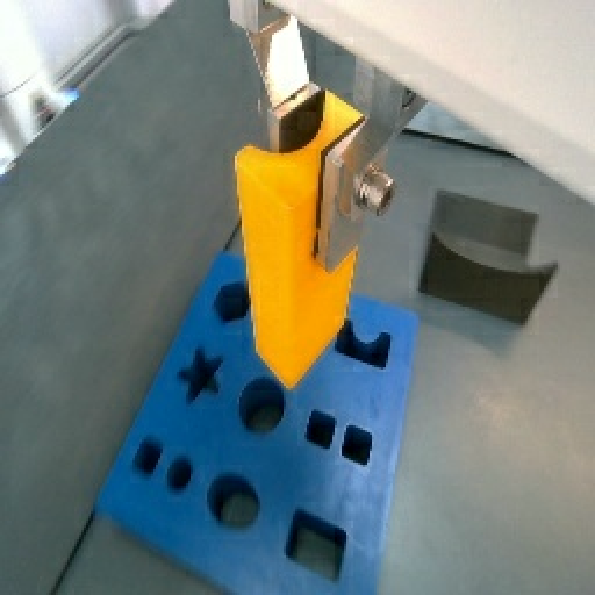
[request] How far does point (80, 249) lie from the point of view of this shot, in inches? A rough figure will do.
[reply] 14
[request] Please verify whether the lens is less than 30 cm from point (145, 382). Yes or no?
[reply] No.
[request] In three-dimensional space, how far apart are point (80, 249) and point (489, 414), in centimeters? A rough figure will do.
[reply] 43
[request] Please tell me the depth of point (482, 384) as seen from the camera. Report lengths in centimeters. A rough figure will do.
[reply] 38
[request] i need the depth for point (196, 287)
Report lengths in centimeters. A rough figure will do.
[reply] 45
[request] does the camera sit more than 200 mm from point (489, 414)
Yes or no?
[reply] Yes.
